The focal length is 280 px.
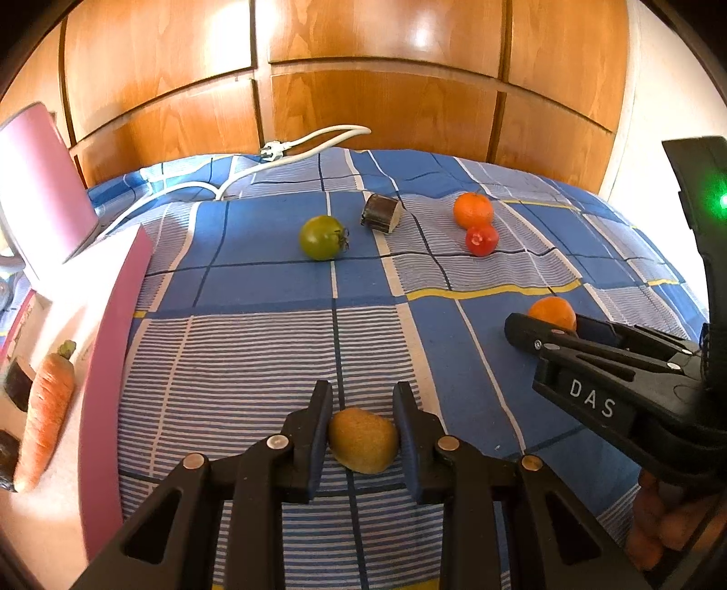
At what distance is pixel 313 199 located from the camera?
9.79 inches

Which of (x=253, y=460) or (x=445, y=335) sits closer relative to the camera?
(x=253, y=460)

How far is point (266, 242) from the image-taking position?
21.0cm

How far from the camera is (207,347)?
0.462ft

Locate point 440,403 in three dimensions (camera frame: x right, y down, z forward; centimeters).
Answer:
(3.7, 4.1, 12.3)

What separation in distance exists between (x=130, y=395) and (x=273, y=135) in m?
0.393

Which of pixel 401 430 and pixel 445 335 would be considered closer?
pixel 401 430

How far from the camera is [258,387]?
0.415 ft

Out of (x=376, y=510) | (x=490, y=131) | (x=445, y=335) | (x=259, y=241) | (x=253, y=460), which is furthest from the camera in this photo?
(x=490, y=131)

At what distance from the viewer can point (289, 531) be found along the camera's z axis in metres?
0.080

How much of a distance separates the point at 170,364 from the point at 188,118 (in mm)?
393

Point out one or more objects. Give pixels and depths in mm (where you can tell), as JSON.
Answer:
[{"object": "open pink box", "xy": [114, 341]}, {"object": "mandarin", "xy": [473, 210], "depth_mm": 220}, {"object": "red tomato", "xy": [482, 239], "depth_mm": 199}, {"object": "carrot", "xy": [48, 413]}, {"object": "dark cut vegetable chunk", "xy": [382, 212], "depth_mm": 211}, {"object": "white cable", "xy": [303, 155]}]

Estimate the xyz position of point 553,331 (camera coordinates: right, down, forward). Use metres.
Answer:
(0.091, 0.007, 0.110)

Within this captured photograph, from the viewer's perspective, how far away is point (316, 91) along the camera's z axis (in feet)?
0.993

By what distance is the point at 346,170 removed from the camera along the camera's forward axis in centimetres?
31.1

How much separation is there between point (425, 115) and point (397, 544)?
493 millimetres

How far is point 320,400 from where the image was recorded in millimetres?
102

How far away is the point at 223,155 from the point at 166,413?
37.9 cm
